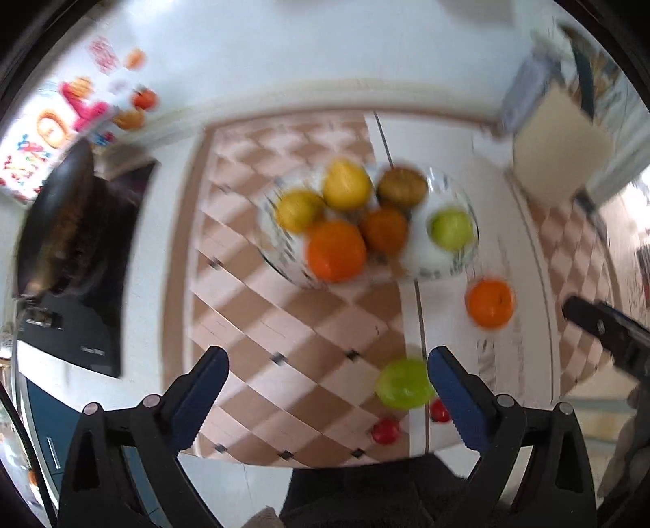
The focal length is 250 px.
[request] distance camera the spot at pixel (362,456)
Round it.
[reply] 23 cm
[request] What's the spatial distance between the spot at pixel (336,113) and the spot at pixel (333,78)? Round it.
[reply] 7 cm
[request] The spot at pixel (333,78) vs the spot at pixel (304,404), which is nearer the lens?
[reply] the spot at pixel (304,404)
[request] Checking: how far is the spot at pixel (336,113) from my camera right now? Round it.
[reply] 38 cm
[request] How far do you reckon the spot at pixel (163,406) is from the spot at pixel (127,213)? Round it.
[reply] 43 cm
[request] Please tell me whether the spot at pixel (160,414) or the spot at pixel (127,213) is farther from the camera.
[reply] the spot at pixel (127,213)
